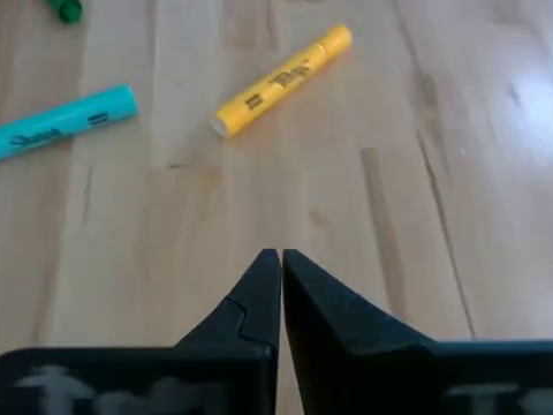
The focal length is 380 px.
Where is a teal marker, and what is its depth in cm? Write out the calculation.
Position in the image: (104, 108)
Edge pixels: (19, 120), (28, 149)
Span in pixels = √((28 − 19)² + (149 − 120)²) = 30 px
Real span ≈ 1.6 cm
Distance from the camera = focal length × real span ÷ span in pixels = 380 × 1.6 ÷ 30 = 20.3 cm
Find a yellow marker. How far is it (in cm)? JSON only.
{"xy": [257, 98], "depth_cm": 23.3}
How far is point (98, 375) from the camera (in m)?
0.034
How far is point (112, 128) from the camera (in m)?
0.233
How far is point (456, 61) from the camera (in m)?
0.282
